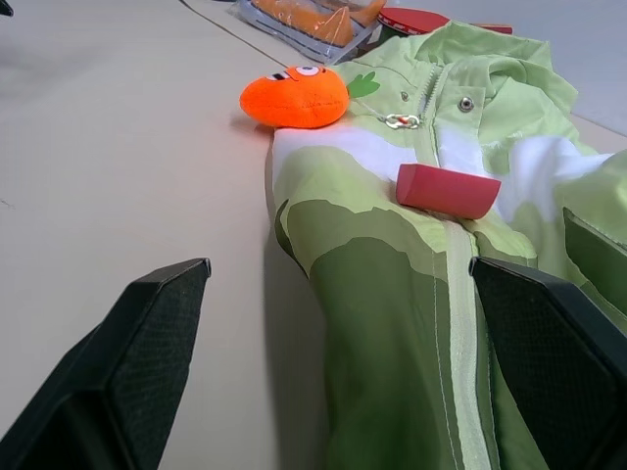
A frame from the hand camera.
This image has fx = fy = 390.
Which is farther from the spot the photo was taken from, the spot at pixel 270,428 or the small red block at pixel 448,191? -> the small red block at pixel 448,191
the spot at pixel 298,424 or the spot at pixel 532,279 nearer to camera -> the spot at pixel 532,279
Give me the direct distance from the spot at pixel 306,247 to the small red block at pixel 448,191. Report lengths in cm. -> ~8.4 centimeters
